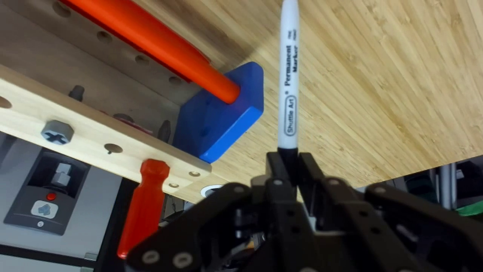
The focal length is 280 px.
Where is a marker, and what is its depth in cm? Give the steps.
Location: (288, 83)
Edges: (279, 74), (298, 75)
Size in the image = sqrt((298 - 279)**2 + (75 - 74)**2) = 19 px
Actual size ~ 1.1 cm
Depth = focal length * actual size / size in the image = 280 * 1.1 / 19 = 16.2 cm
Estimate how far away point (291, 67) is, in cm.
16.1
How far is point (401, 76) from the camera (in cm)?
30.7
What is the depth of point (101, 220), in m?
0.670
